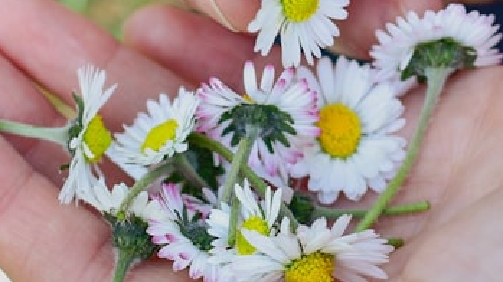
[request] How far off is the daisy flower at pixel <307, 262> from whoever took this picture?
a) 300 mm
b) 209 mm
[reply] a) 300 mm
